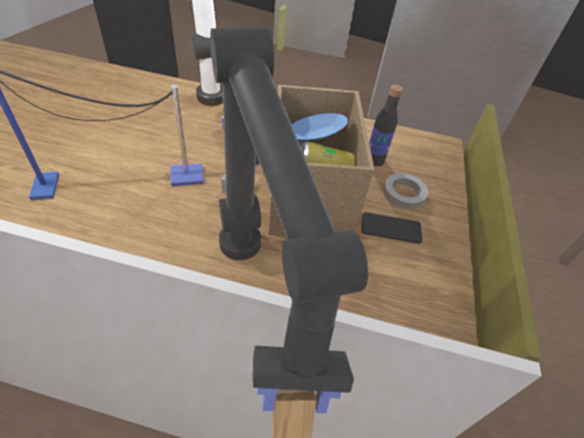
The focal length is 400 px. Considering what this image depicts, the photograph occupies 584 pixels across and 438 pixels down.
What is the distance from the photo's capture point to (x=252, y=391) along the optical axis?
93.1cm

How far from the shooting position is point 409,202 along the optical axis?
102.9 centimetres

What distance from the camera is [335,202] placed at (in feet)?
2.826

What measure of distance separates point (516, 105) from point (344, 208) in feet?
6.782

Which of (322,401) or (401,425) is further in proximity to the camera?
(401,425)

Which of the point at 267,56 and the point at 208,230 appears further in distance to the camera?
the point at 208,230

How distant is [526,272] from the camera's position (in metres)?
2.102

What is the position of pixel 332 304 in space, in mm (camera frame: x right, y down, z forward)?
(45, 94, 442)

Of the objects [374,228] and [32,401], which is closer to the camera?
[374,228]

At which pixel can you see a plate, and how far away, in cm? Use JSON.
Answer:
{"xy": [318, 126], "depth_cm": 97.3}

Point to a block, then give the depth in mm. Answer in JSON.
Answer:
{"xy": [293, 413], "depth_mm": 506}

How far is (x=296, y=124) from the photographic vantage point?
3.232 feet

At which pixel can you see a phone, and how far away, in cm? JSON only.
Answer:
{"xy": [391, 227], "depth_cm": 98.5}

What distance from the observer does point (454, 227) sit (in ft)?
3.330

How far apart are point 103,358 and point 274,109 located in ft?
2.802

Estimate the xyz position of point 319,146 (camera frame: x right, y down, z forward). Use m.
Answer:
(0.063, -0.163, 0.902)

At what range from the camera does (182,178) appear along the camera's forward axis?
102.8 centimetres

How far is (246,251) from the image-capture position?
0.867 metres

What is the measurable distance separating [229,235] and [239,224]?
6.8 centimetres

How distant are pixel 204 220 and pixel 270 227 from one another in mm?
163
